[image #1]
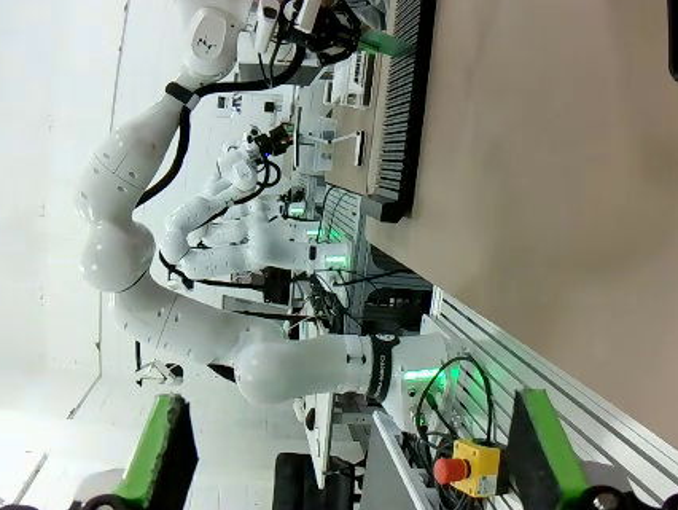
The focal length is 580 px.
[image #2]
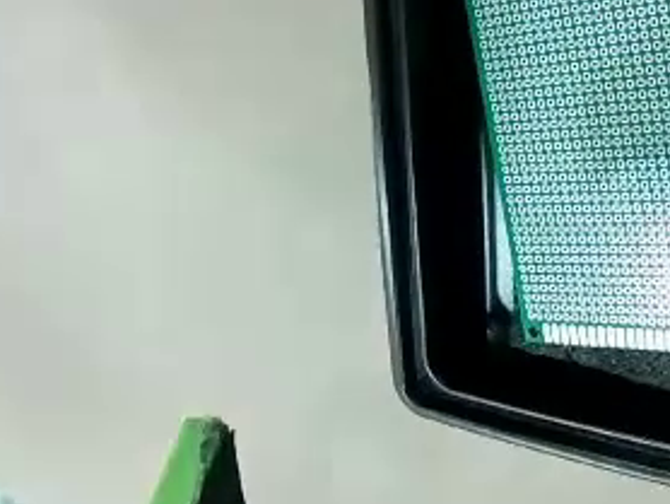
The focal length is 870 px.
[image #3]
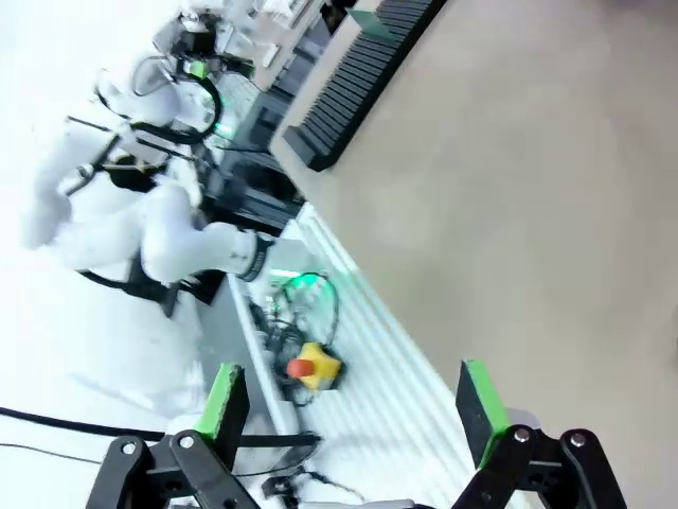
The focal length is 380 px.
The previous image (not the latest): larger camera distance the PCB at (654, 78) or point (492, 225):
Point (492, 225)
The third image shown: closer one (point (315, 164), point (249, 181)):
Point (315, 164)
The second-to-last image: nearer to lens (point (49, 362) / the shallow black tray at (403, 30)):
The shallow black tray at (403, 30)
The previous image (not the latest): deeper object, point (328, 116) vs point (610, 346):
Point (328, 116)
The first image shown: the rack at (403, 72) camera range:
36.5 inches
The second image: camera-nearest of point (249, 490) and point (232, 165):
Point (232, 165)
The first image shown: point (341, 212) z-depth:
103.2 inches
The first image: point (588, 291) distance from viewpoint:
16.0 inches
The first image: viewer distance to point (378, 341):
41.7 inches
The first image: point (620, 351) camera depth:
14.1 inches
